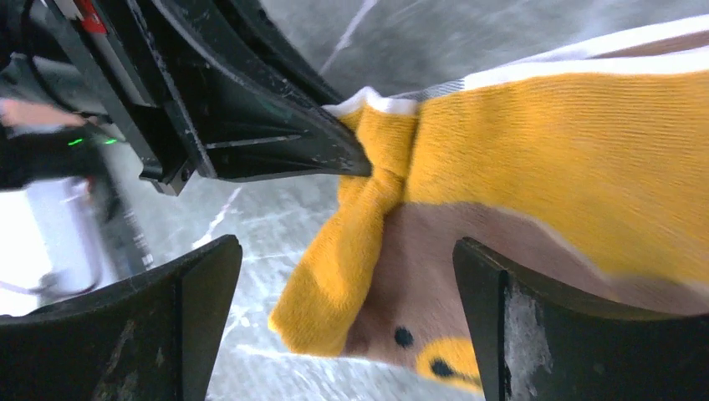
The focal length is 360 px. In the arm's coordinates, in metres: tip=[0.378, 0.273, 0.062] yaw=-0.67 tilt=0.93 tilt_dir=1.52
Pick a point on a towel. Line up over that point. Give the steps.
Towel: pixel (543, 160)
Spot straight below the gripper: (370, 236)
Offset right in the image ~ 0.065 m
Offset up in the image ~ 0.035 m
Image right, in the arm's axes = (cos(yaw), sin(yaw)) = (cos(-0.67), sin(-0.67)) = (0.784, -0.621)
Image up, in the arm's axes = (-sin(yaw), cos(yaw)) = (0.621, 0.784)
Move = offset right * image right + offset up * image up = 0.065 * (0.784, -0.621) + 0.035 * (0.621, 0.784) = (0.073, -0.013) m
New position = tip + move = (0.378, 0.273) + (0.073, -0.013) = (0.451, 0.260) m
Distance to move = sqrt(0.073**2 + (-0.013)**2) = 0.074 m
Lined up before moving (within 0.02 m)? 0.074 >= 0.02, so no
